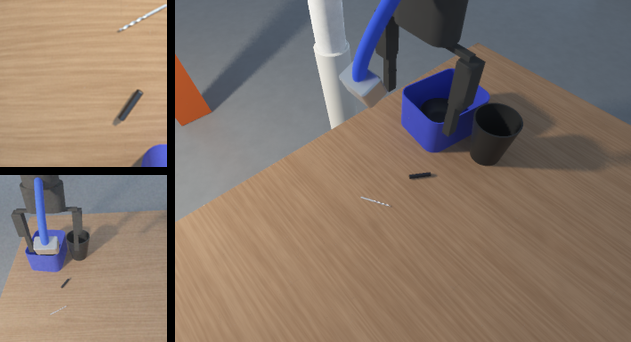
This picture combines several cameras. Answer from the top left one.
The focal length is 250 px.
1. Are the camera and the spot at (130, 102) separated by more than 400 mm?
nope
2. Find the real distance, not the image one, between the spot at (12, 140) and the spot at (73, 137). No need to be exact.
83 mm
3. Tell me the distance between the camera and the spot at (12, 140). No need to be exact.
319 mm
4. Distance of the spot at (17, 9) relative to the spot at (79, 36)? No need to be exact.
76 mm
